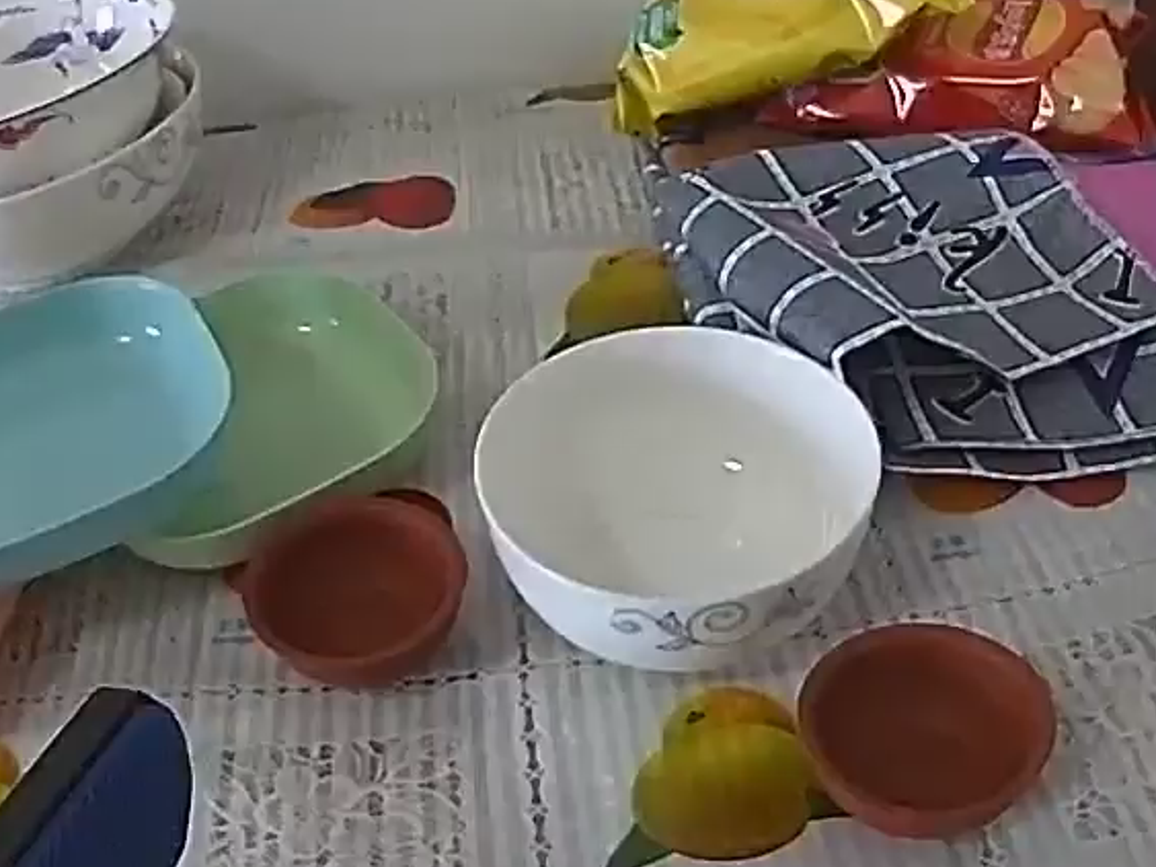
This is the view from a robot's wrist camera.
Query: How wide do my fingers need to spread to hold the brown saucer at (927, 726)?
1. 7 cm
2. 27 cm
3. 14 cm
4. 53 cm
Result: 1.
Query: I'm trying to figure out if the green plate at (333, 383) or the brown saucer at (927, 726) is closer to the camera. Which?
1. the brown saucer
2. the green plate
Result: 1.
